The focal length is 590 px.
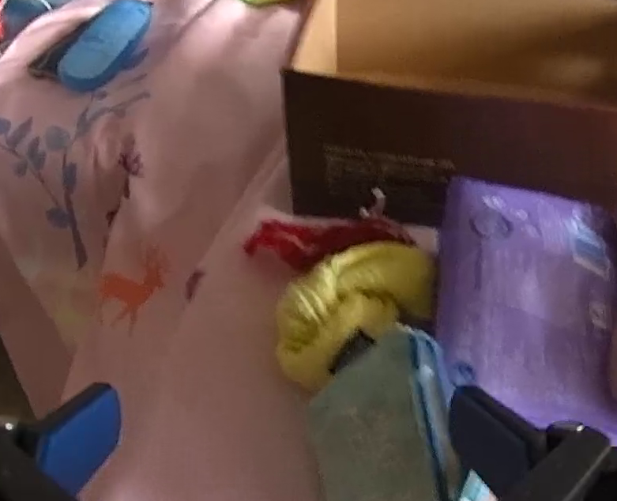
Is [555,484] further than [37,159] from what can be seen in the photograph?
No

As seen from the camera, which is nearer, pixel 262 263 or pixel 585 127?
pixel 585 127

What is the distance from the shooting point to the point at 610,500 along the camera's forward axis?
8.3 centimetres

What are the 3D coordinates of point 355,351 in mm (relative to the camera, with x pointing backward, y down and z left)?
(-255, 44, -21)

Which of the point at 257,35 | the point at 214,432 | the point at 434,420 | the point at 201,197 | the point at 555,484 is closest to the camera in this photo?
the point at 555,484

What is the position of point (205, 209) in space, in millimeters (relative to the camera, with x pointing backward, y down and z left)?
(-440, -31, 78)

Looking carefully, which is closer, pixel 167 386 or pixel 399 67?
pixel 167 386

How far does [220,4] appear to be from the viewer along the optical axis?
65.1cm

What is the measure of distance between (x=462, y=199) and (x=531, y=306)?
7.8cm

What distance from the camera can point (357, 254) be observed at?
0.295 m

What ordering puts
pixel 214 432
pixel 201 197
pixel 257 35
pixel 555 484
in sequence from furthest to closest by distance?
pixel 257 35 → pixel 201 197 → pixel 214 432 → pixel 555 484

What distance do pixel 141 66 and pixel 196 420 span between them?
1.408 ft

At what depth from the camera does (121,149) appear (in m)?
0.474

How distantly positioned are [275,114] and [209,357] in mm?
263

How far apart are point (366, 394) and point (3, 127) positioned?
0.491m

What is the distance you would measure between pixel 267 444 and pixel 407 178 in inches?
6.65

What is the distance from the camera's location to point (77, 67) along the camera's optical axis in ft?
1.810

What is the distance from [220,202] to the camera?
440 millimetres

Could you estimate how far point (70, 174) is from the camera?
1.622ft

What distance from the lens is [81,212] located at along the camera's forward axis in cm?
50.7

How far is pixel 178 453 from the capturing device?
26.9cm

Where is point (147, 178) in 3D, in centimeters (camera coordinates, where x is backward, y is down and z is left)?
(-44.9, -5.7, 12.6)

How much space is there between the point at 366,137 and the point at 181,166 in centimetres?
18.8
